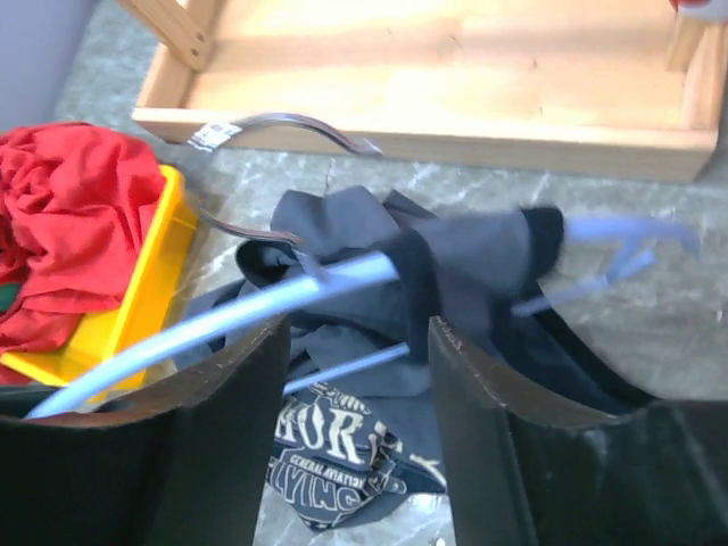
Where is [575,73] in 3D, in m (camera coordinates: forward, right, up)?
(0.389, 0.178, 0.173)

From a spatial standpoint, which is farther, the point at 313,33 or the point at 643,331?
the point at 313,33

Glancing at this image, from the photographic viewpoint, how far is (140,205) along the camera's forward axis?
1.559 ft

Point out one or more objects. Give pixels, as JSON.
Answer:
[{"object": "hanger", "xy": [284, 296]}]

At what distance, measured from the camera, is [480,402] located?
80mm

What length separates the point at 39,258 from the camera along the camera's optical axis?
49.5cm

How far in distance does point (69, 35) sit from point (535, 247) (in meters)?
0.87

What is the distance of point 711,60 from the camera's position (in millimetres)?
308

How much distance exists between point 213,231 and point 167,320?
0.11m

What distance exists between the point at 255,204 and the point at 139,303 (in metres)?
0.15

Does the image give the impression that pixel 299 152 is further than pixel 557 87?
Yes

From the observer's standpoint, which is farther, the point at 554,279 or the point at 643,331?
the point at 554,279

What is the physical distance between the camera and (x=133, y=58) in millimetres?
636

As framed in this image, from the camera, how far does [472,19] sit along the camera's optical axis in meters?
0.44

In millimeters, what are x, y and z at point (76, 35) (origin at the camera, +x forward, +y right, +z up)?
(735, -492, 390)

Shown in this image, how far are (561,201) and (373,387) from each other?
8.52 inches

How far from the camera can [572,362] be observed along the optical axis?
1.059ft

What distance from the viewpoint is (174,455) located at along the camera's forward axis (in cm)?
6.8
